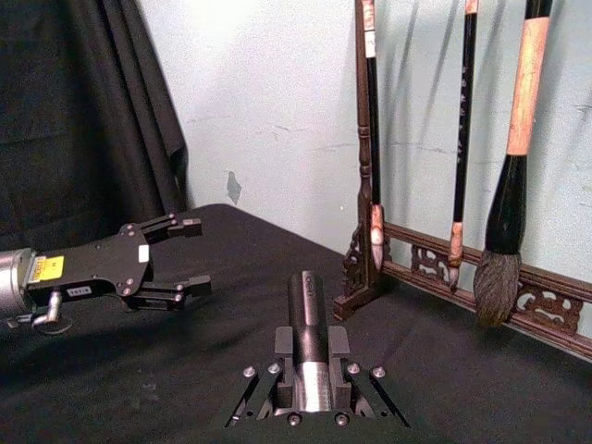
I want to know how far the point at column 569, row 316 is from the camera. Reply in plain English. The camera is 0.268 metres from the point at column 569, row 316.
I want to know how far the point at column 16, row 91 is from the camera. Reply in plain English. The camera is 0.728 metres from the point at column 16, row 91.
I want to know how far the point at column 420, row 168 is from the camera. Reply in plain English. The camera is 0.393 metres from the point at column 420, row 168.
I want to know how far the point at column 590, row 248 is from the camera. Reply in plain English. The camera is 0.289 metres from the point at column 590, row 248.
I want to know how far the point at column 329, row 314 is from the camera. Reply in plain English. The camera is 0.423 metres from the point at column 329, row 314.
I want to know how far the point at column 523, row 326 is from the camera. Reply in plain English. The camera is 0.294 metres from the point at column 523, row 326.
